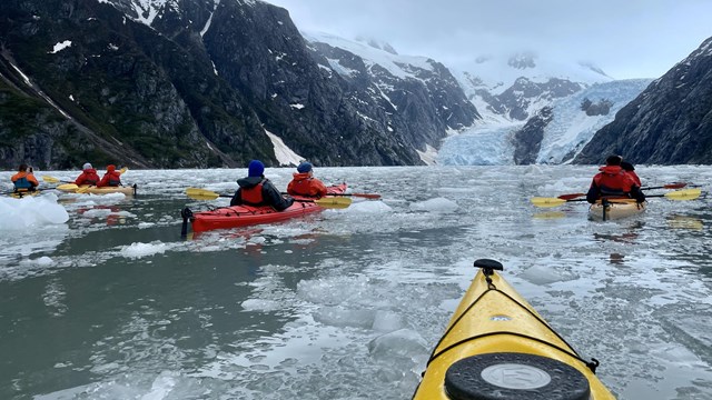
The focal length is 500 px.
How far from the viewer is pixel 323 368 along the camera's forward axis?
13.8 feet

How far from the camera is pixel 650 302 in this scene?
5.89 m

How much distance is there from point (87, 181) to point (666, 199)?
25.4 m

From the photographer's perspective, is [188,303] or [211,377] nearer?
[211,377]

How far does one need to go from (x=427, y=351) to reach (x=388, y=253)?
4.88 m

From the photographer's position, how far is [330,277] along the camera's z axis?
24.2ft

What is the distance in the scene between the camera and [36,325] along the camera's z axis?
5309 mm

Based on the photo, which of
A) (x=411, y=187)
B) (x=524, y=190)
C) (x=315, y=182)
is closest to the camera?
(x=315, y=182)

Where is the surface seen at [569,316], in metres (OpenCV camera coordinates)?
(2.31, 1.26, 5.42)

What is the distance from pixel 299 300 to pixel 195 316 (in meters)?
1.26

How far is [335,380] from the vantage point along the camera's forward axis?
3.97 meters

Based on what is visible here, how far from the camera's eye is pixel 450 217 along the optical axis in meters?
14.8

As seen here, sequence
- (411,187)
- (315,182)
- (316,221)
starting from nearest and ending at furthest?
(316,221), (315,182), (411,187)

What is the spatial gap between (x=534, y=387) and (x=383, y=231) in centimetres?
955

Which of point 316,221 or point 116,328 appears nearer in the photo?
point 116,328

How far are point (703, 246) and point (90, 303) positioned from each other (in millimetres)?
10472

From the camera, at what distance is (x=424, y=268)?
7988 millimetres

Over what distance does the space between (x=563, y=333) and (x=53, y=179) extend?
28.3 metres

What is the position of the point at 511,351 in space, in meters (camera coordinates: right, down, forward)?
(0.96, 0.94, 3.09)

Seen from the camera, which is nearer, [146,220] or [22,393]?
[22,393]

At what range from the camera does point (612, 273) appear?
24.2 feet

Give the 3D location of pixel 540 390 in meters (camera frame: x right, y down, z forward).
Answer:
(0.92, 0.96, 2.51)

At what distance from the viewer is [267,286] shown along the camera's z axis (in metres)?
6.94
